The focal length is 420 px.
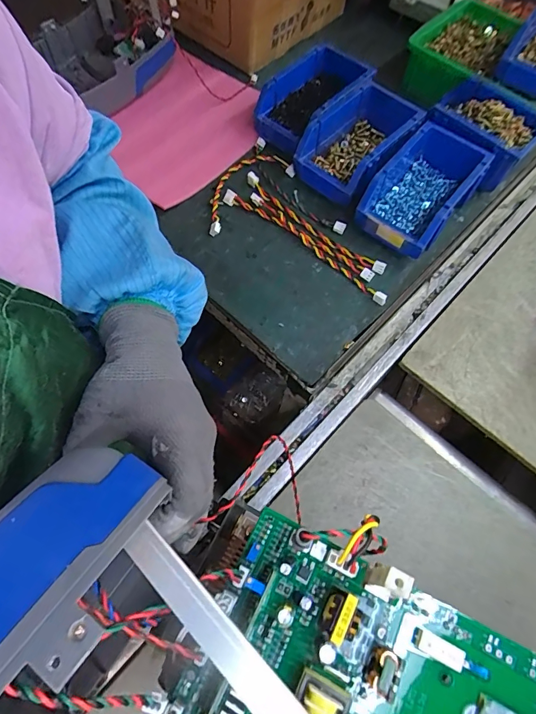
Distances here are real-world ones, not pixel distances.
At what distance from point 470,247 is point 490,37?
44.3 cm

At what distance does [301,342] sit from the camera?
0.50 m

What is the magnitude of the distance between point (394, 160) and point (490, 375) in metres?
0.32

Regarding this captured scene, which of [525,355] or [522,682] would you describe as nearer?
[522,682]

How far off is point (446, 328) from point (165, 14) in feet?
2.04

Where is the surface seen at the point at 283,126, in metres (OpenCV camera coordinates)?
(0.022, -0.337, 0.607)

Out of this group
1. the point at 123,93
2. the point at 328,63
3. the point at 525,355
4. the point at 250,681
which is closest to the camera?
the point at 250,681

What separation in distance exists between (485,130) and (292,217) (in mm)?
301

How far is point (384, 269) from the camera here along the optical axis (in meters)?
0.55

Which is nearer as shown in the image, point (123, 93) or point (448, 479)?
point (448, 479)

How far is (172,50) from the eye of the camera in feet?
2.01

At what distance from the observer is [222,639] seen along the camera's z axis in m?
0.17

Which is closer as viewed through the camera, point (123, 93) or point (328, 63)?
point (123, 93)

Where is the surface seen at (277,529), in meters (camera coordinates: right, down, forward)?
(0.006, 0.106, 0.256)

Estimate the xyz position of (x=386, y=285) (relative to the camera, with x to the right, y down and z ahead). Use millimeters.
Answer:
(153, -93, 537)

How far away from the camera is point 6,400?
0.21 m

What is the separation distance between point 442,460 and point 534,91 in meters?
0.55

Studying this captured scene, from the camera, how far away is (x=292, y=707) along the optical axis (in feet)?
0.54

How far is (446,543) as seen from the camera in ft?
1.38

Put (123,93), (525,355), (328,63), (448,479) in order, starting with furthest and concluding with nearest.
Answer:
1. (328,63)
2. (123,93)
3. (525,355)
4. (448,479)

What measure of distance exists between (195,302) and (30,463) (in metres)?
0.16

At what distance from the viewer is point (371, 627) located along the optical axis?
23.1cm

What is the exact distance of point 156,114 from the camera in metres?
0.65
